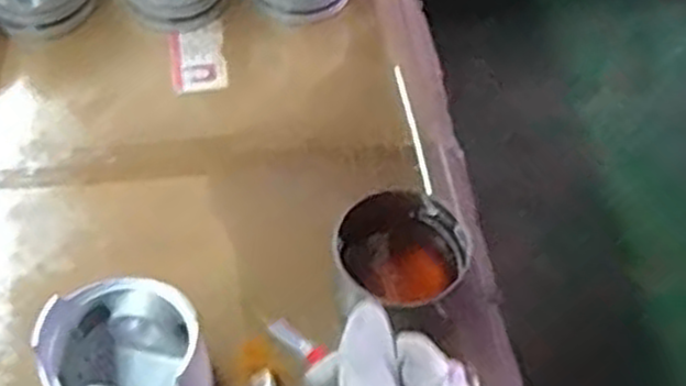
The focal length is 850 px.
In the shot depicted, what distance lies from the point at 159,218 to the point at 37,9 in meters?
0.272

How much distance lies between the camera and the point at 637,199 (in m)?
1.770

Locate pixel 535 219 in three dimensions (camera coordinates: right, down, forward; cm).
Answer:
(40.2, 5.3, 178.8)

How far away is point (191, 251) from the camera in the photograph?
730 mm

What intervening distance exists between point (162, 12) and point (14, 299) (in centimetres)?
32.3

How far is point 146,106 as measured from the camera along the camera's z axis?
0.810 metres

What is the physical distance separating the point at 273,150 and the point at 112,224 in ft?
0.524

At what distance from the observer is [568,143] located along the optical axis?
1777 millimetres

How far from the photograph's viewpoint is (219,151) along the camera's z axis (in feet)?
2.571

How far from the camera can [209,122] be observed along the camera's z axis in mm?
804

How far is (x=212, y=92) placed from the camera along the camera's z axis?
0.832 metres

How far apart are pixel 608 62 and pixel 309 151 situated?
147.8 cm

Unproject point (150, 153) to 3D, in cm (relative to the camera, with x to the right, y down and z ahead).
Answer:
(-17.8, -3.7, 78.1)

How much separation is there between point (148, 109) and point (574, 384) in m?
1.291

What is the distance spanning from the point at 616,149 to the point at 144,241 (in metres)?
1.276

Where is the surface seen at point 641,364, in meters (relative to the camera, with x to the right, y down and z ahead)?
(0.619, 0.353, 1.799)

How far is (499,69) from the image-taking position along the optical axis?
209.6cm

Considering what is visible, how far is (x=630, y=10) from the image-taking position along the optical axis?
6.783 feet
